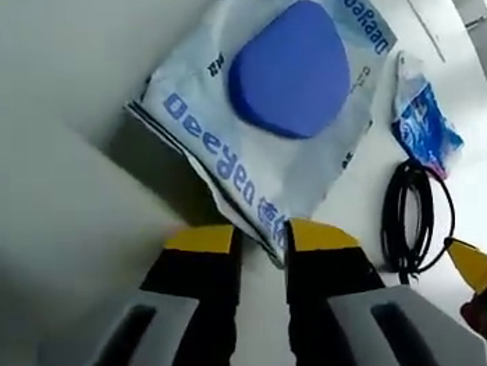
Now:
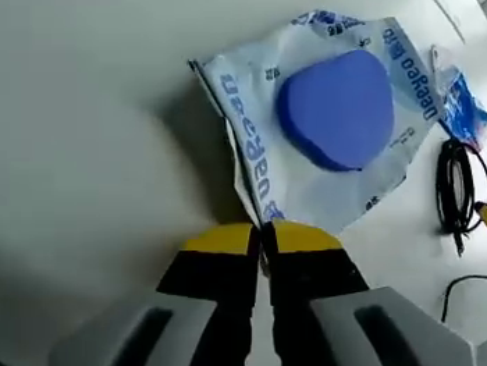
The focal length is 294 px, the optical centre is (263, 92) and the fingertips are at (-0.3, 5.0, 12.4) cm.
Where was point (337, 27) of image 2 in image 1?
out of view
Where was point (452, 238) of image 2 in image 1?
[397, 278]
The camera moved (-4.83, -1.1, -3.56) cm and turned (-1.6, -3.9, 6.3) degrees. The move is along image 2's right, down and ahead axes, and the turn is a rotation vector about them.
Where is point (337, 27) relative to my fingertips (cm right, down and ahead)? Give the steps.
In image 1: out of view, so can't triangulate
Estimated depth ≈ 19.1 cm
Right of the camera ≈ 5.0 cm
Down from the camera ≈ -4.4 cm
Offset = (right, down, depth) - fingertips = (5.0, -4.4, 19.1) - (-0.3, 5.0, 12.4) = (5.3, -9.4, 6.7) cm
If I closed now, would that point be between the fingertips? no
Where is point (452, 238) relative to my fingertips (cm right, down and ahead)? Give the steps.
In image 1: (397, 278)
Lens distortion: too large to triangulate
Estimated depth ≈ 23.8 cm
Right of the camera ≈ 20.4 cm
Down from the camera ≈ 15.6 cm
Offset = (right, down, depth) - fingertips = (20.4, 15.6, 23.8) - (-0.3, 5.0, 12.4) = (20.7, 10.6, 11.4) cm
If I closed now, would that point be between the fingertips? no
